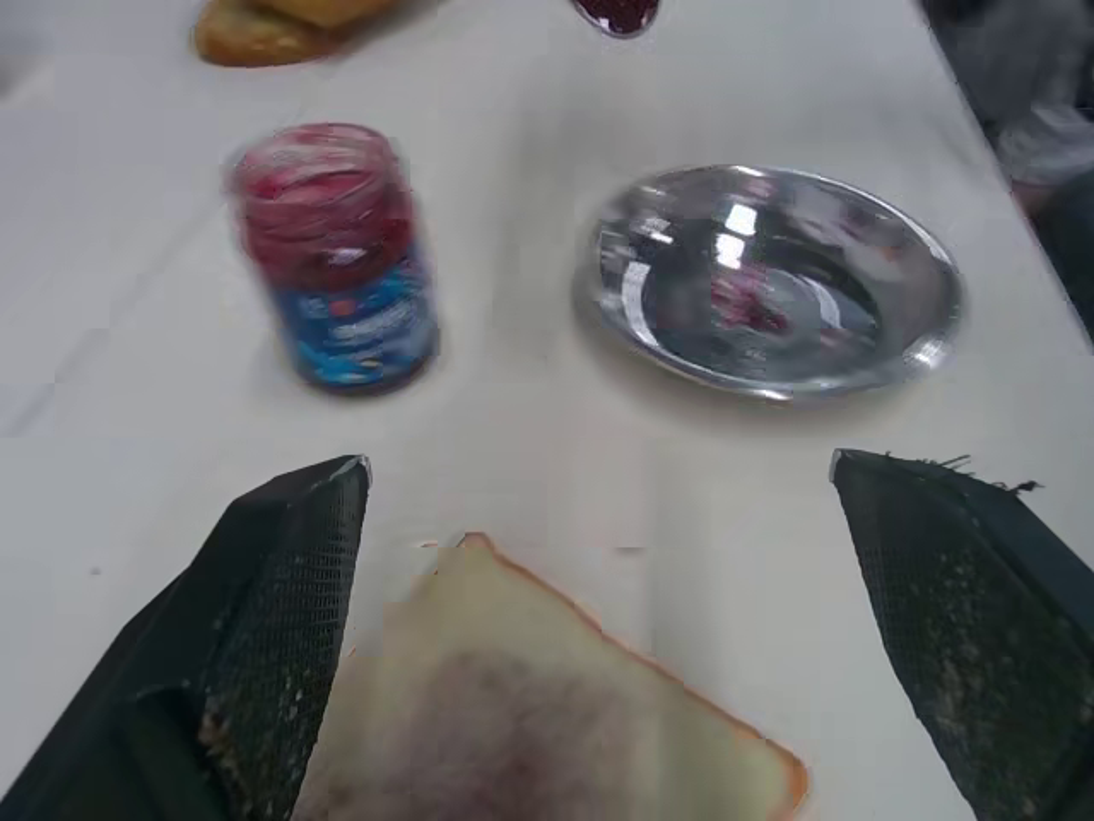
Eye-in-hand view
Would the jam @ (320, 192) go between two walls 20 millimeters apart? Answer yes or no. No.
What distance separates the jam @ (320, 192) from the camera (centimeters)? About 20.0 centimeters.
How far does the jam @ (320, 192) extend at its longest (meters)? About 0.088 meters.
